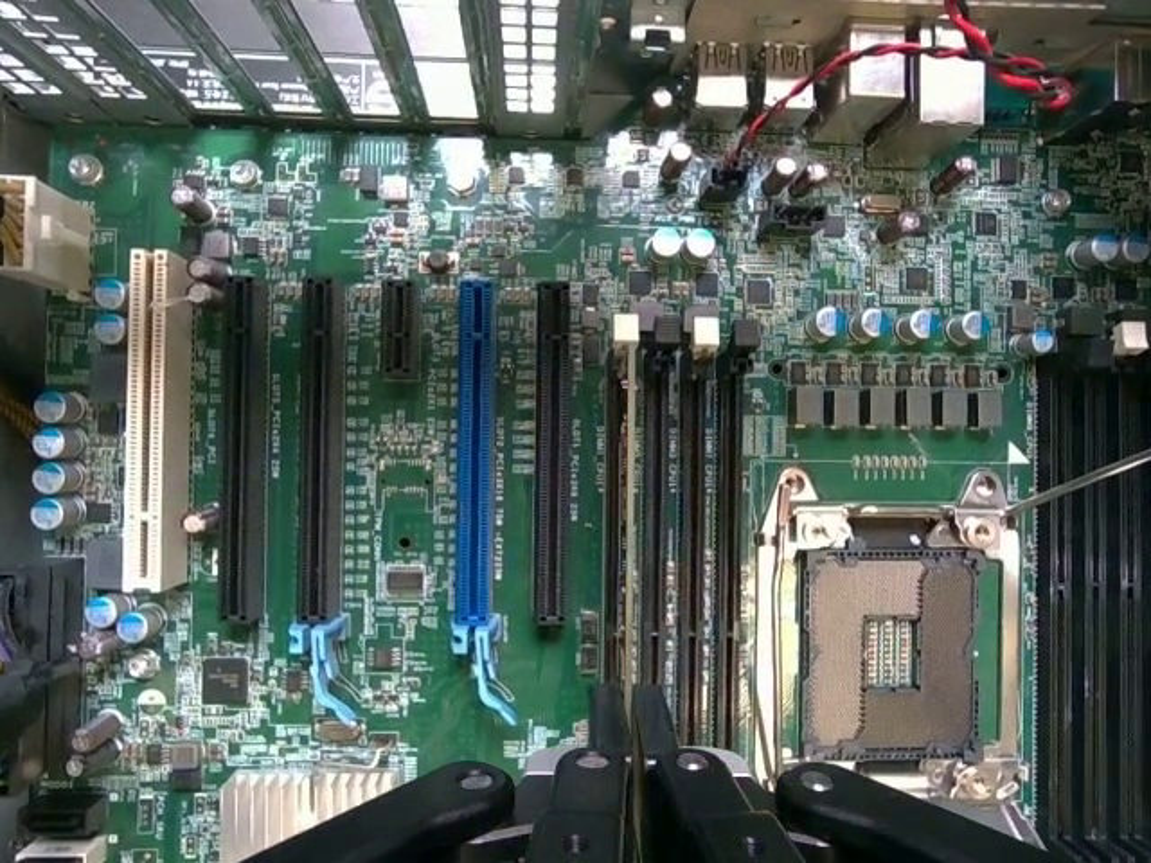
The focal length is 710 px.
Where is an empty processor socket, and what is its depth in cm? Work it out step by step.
Location: (889, 649)
Edge pixels: (886, 760), (891, 553)
Apparent span = √((891 − 886)² + (760 − 553)²) = 207 px
Actual span ≈ 5.8 cm
Depth = focal length × actual span / apparent span = 710 × 5.8 / 207 = 19.9 cm
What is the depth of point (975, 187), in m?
0.20
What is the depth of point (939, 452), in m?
0.20
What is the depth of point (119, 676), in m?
0.19
